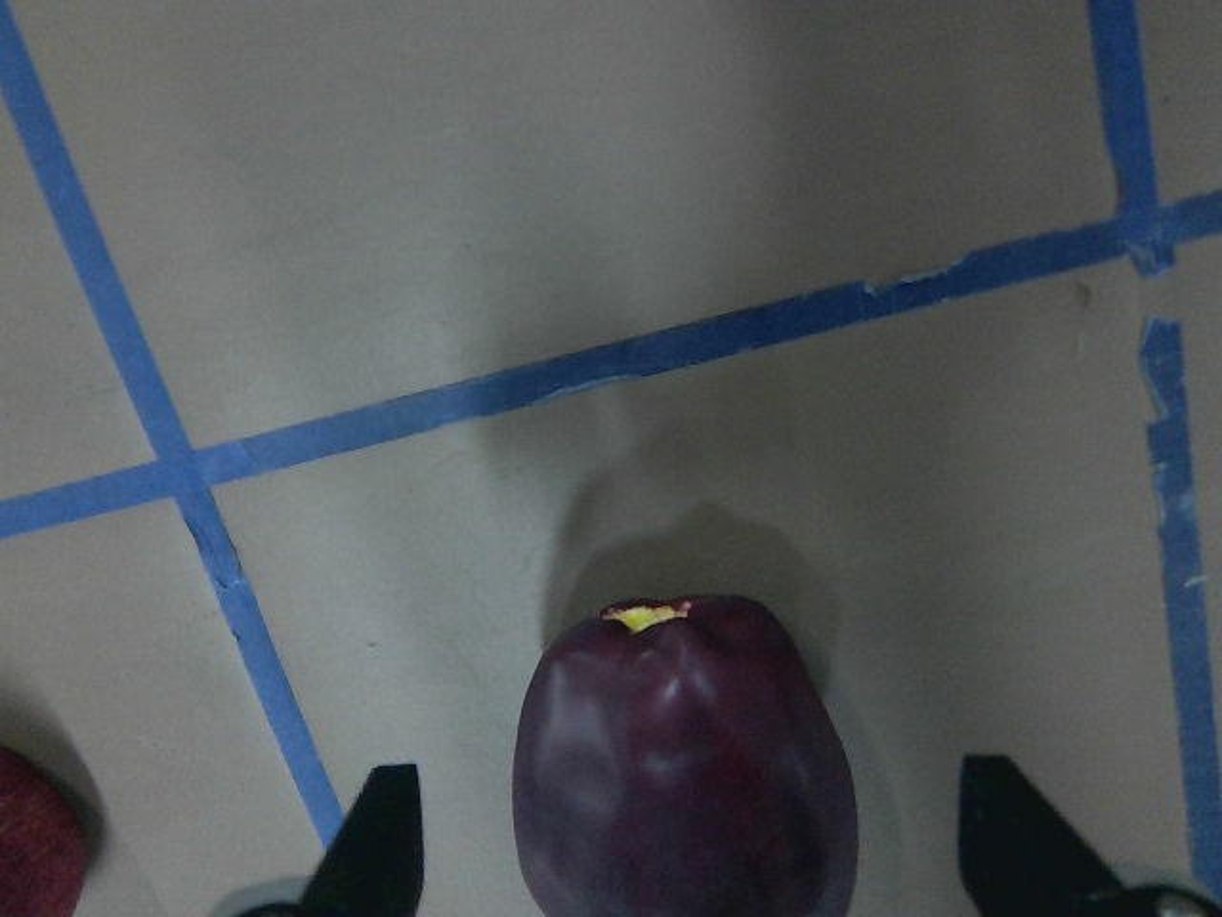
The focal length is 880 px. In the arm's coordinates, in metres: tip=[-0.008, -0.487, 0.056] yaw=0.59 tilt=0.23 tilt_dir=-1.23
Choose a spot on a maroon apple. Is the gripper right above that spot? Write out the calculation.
Maroon apple: at (686, 765)
Where the gripper would land: (684, 767)
Gap right in the image ≈ 0.001 m
Gap up in the image ≈ 0.000 m
Image right, in the arm's axes = (cos(yaw), sin(yaw)) = (cos(0.59), sin(0.59)) = (0.831, 0.556)
Image up, in the arm's axes = (-sin(yaw), cos(yaw)) = (-0.556, 0.831)
Move = gap right * image right + gap up * image up = 0.001 * (0.831, 0.556) + 0.000 * (-0.556, 0.831) = (0.001, 0.001) m
New position = tip + move = (-0.008, -0.487) + (0.001, 0.001) = (-0.007, -0.486) m
Length of the move = sqrt(0.001^2 + 0.001^2) = 0.001 m
Lined up (within 0.02 m)? 0.001 < 0.02, so yes
